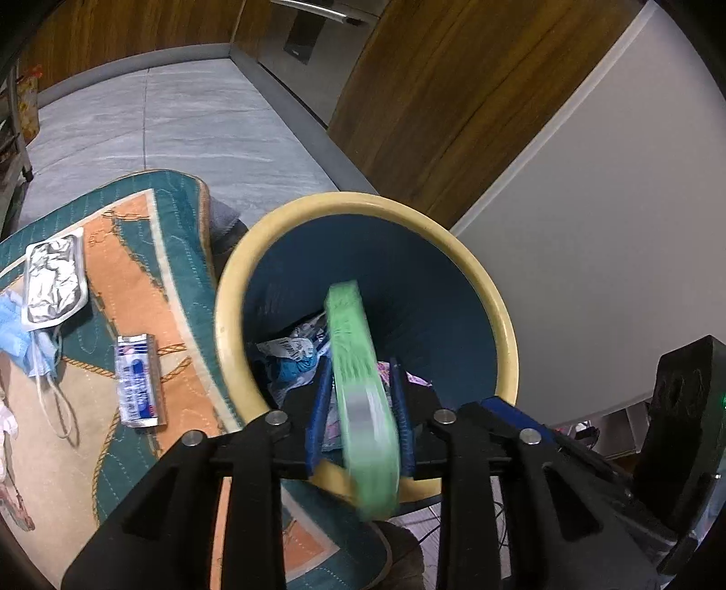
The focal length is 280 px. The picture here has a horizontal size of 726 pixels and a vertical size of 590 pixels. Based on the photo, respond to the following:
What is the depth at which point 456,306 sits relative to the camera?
0.292m

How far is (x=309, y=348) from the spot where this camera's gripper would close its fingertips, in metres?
0.205

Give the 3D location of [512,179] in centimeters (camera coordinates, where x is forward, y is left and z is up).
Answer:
(23.8, -15.8, 12.3)

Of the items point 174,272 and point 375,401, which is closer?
point 375,401

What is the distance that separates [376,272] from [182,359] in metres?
0.231

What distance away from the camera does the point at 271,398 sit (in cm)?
31.4

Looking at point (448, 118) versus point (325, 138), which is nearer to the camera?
point (448, 118)

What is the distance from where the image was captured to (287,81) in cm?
64.0

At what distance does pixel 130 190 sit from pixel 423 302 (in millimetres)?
340

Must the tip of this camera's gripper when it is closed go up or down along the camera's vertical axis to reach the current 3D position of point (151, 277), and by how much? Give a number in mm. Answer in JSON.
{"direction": "up", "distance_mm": 50}

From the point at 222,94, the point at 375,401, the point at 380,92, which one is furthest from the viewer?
the point at 222,94

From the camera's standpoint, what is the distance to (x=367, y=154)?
524mm

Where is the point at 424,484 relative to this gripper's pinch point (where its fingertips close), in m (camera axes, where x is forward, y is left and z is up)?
(0.012, -0.041, -0.082)

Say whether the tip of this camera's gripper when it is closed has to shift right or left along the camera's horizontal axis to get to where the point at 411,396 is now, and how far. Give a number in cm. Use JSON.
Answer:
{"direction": "right", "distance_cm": 1.8}

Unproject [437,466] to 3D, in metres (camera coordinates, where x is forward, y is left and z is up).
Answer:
(0.063, -0.021, -0.045)

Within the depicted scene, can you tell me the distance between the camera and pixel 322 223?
0.791ft

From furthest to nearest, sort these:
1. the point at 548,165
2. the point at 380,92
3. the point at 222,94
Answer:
the point at 222,94
the point at 380,92
the point at 548,165

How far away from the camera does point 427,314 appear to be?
1.064 ft

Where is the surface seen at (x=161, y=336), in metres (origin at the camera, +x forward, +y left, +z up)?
(0.153, 0.133, -0.026)

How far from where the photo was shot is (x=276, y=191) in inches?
22.72

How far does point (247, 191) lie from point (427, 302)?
0.464 m

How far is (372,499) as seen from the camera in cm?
8.5

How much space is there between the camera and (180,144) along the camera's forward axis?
1.760 feet

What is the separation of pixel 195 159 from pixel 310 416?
69.9cm

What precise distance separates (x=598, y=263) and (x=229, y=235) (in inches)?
16.26

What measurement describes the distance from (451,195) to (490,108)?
0.163 metres

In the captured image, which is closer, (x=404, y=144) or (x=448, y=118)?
(x=448, y=118)
